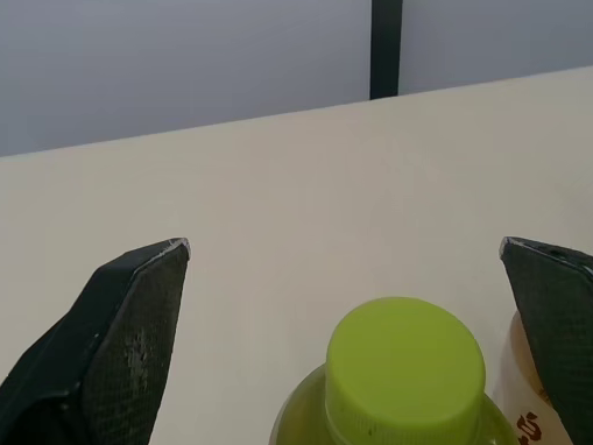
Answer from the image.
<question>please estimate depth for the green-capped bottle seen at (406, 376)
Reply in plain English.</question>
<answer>It's 8 cm away.</answer>
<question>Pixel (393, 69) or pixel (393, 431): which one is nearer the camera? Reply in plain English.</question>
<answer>I'd say pixel (393, 431).</answer>
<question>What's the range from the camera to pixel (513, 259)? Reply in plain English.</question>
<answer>Its depth is about 10 cm.</answer>
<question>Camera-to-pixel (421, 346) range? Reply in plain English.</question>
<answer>About 9 cm.</answer>
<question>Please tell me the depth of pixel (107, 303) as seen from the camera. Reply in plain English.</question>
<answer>Maybe 7 cm.</answer>
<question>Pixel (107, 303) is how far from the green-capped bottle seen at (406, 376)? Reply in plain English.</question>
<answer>The distance is about 5 cm.</answer>
